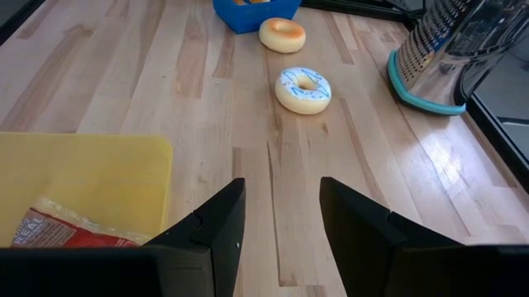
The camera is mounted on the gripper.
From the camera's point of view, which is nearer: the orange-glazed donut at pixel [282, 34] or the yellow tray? The yellow tray is closer to the camera.
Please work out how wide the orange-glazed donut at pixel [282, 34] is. Around 3.2 inches across.
